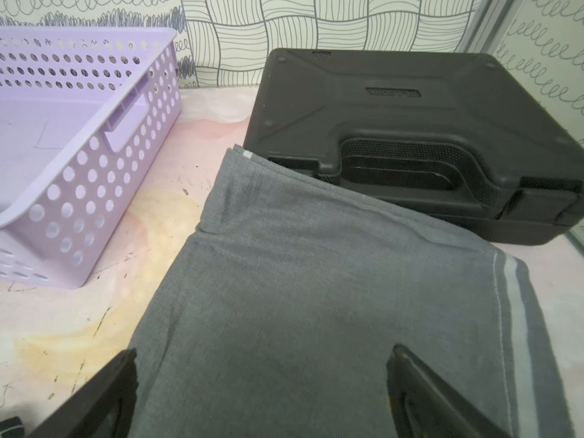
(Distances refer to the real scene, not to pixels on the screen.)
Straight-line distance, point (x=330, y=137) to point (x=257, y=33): 0.255 m.
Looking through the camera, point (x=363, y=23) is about 0.377 m away.
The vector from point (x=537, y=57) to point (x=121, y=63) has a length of 0.469 m.
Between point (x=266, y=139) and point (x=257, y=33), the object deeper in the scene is point (x=257, y=33).
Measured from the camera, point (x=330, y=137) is 0.206 m away.
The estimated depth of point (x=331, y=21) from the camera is 0.368 m.
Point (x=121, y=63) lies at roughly 0.292 m from the camera.
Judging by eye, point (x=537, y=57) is 0.319 m from the camera.
